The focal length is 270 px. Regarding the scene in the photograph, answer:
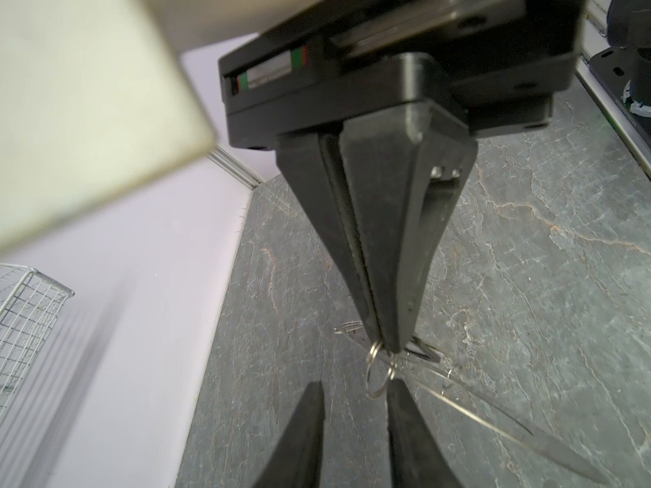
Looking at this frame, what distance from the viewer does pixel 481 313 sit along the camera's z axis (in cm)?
29.4

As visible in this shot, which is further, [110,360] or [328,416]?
[110,360]

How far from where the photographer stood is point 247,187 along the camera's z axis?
859 millimetres

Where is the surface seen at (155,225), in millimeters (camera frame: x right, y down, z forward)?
(-366, -39, 630)

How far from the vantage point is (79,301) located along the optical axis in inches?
19.85

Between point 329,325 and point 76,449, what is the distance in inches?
16.76

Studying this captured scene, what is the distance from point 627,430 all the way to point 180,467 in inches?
24.26

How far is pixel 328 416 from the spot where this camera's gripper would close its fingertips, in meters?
0.31

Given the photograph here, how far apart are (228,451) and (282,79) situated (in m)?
0.53

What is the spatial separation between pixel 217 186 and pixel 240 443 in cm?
57.8

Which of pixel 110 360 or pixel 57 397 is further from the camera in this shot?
pixel 110 360

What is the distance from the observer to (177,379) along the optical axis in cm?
57.4

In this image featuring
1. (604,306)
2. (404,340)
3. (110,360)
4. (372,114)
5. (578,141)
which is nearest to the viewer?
(372,114)

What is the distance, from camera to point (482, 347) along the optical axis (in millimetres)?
279

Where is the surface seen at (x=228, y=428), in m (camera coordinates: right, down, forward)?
(-0.156, 0.284, 0.470)

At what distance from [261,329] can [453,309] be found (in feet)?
1.15

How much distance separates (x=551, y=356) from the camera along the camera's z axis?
0.24 metres

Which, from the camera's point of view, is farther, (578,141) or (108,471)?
(108,471)

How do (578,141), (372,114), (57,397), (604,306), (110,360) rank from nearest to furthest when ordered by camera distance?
(372,114), (604,306), (578,141), (57,397), (110,360)

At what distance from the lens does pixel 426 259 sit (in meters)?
0.10

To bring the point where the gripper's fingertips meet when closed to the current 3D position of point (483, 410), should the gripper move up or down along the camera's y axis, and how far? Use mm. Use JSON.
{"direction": "down", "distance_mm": 103}

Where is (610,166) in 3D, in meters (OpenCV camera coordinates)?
(0.311, -0.079, 0.270)

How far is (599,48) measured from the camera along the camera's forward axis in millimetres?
334

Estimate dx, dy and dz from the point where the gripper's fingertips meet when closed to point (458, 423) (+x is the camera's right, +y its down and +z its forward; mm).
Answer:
(125, 120, 170)

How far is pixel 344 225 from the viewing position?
83 millimetres

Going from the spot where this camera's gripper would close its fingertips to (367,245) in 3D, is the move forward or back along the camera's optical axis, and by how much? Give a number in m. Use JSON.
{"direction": "back", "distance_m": 0.018}

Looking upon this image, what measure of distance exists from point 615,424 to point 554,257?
142mm
